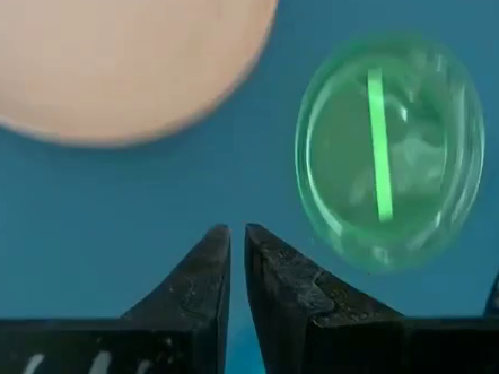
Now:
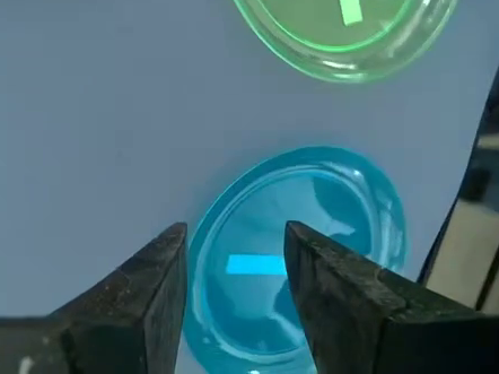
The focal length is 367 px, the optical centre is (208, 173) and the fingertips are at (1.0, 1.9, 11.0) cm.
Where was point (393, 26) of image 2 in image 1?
[419, 220]
